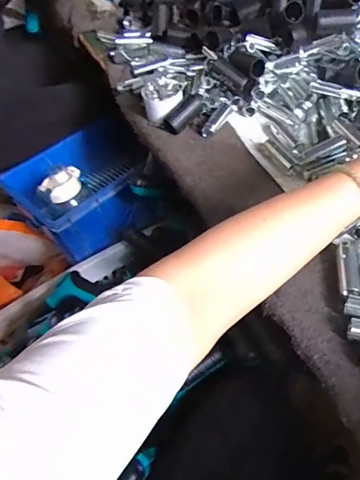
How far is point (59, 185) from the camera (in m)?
0.811
